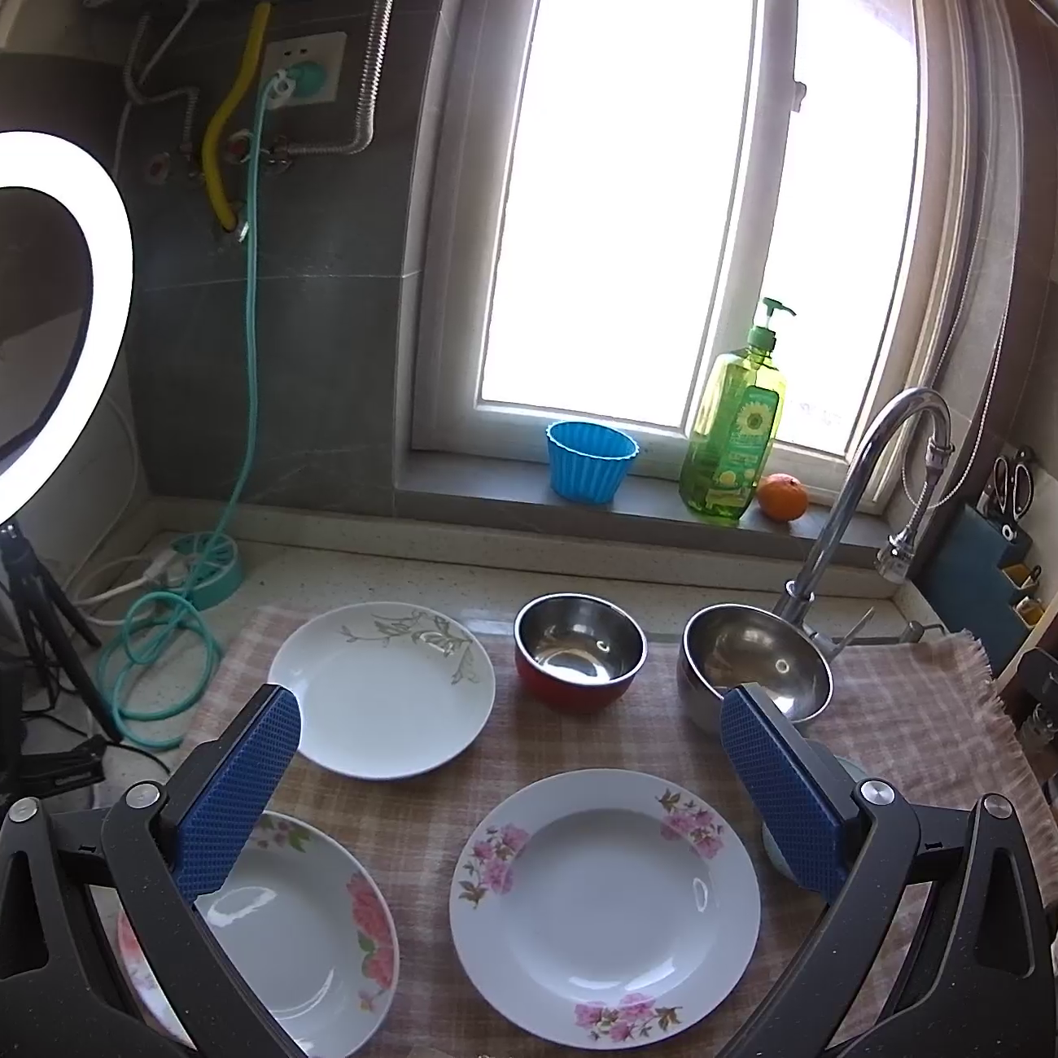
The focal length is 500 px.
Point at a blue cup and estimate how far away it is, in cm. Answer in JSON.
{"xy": [591, 472], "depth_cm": 55.5}
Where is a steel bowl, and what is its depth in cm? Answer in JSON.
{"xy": [582, 652], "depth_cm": 43.6}
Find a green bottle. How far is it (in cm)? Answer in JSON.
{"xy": [740, 413], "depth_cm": 51.8}
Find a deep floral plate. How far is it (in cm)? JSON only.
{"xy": [604, 905], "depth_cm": 25.8}
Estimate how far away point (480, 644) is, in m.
0.411
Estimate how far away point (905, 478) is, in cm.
64.3
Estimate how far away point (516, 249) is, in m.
0.541
